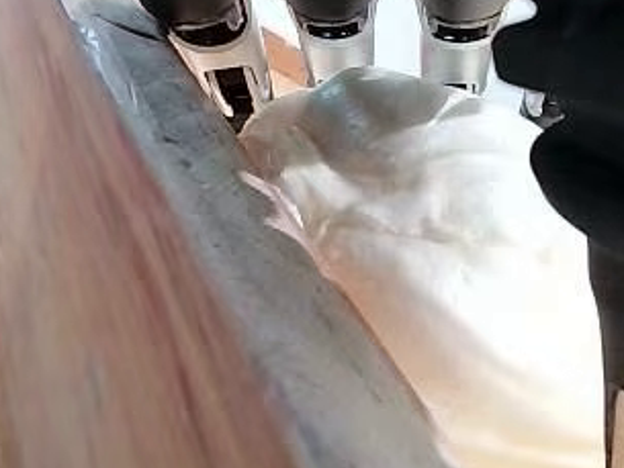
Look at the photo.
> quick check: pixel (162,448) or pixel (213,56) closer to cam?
Pixel (162,448)
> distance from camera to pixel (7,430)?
0.122 metres
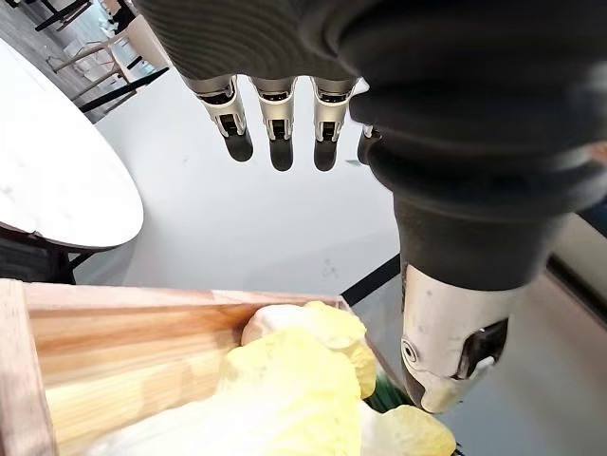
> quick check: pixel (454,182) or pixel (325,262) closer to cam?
Pixel (454,182)
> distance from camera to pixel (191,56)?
0.082 metres
